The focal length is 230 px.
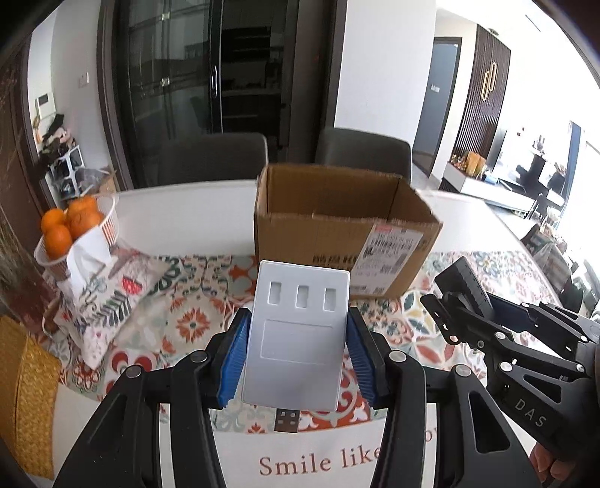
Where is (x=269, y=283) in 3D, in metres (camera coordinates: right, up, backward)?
(-0.014, -0.014, -0.115)

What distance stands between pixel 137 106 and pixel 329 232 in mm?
1707

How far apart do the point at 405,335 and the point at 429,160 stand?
12.931ft

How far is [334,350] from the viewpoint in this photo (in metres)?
0.106

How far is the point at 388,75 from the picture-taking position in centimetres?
101.5

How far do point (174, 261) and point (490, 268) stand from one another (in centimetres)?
72.1

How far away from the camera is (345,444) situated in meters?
0.202

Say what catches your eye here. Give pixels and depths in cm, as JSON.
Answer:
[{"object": "white flat USB hub", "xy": [296, 338], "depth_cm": 10.7}, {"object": "open cardboard box", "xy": [337, 232], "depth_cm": 25.5}, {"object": "white table", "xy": [187, 210], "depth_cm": 51.0}, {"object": "patterned tissue pouch", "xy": [112, 292], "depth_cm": 26.2}]

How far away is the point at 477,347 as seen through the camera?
3.86 inches

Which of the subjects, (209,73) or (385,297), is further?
(209,73)

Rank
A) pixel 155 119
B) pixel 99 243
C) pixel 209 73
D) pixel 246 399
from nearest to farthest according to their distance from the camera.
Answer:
pixel 246 399 → pixel 99 243 → pixel 209 73 → pixel 155 119

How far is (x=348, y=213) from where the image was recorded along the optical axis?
1.337 feet

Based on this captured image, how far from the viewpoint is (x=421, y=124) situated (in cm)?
294.5

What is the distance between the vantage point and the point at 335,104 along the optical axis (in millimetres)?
1160

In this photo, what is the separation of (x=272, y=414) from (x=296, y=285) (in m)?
0.211

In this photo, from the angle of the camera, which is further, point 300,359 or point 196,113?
point 196,113

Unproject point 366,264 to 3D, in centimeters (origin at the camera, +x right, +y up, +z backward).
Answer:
(9.1, -1.2, -29.4)

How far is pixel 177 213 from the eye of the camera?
499 mm
